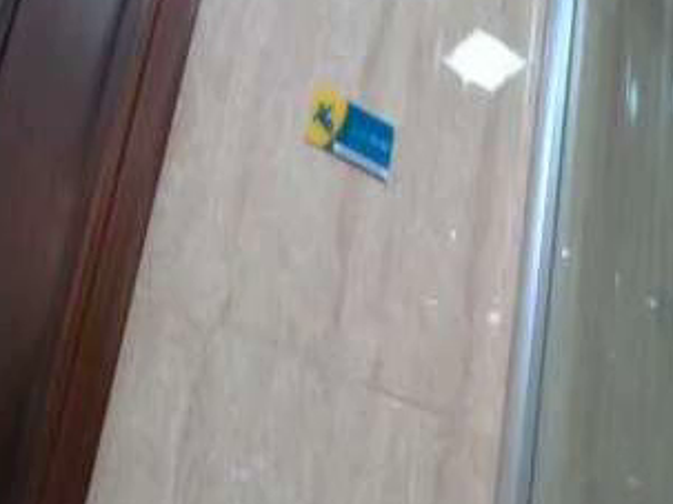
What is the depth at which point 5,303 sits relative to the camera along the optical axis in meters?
0.854

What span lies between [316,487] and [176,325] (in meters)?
0.215

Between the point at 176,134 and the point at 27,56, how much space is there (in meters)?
0.203

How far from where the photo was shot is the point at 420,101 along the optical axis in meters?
1.018

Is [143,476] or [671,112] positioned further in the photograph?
[671,112]

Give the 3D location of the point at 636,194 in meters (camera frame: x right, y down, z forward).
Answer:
(0.415, -0.061, 0.959)

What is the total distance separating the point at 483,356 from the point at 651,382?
0.779 feet

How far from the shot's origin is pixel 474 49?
1.073 metres

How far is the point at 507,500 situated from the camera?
3.057 ft

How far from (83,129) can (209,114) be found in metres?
0.160

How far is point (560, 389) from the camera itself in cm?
95.6

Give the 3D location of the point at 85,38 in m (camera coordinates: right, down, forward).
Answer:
(-0.309, -0.199, 0.947)

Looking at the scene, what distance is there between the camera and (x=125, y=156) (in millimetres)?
826

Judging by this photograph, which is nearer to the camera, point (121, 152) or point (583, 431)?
point (121, 152)

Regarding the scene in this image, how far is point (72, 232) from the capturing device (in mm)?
863

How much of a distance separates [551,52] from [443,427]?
49.1 centimetres

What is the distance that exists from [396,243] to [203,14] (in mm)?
322

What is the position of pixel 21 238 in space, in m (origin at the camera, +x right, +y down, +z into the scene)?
(-0.360, -0.011, 0.873)

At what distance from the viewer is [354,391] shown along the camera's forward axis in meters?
0.894

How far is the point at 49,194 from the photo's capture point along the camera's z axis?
0.895m
